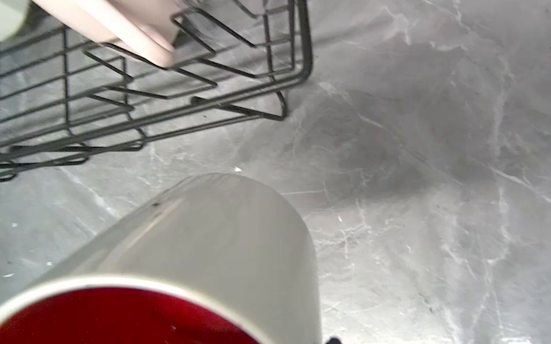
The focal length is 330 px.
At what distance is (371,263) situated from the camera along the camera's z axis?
242 mm

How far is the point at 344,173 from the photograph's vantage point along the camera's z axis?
25.6cm

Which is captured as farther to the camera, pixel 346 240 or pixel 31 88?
pixel 31 88

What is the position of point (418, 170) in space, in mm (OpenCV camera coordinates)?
(108, -1, 234)

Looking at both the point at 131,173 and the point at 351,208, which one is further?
the point at 131,173

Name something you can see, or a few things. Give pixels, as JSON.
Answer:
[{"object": "red-lined white mug", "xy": [185, 270]}]

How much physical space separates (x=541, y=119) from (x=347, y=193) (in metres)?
0.141

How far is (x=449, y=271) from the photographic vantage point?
220 mm

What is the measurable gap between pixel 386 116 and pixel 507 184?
0.095 m

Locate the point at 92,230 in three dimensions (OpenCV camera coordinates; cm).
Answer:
(-18.4, 5.6, 35.6)

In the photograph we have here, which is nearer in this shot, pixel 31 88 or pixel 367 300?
pixel 367 300

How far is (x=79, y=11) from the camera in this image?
239mm

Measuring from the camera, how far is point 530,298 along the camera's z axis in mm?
200

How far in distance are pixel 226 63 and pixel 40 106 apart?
242 millimetres

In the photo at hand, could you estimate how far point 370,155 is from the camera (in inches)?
9.81

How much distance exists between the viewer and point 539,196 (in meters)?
0.202

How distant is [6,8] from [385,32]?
38.9 centimetres

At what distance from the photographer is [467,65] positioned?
0.226 meters
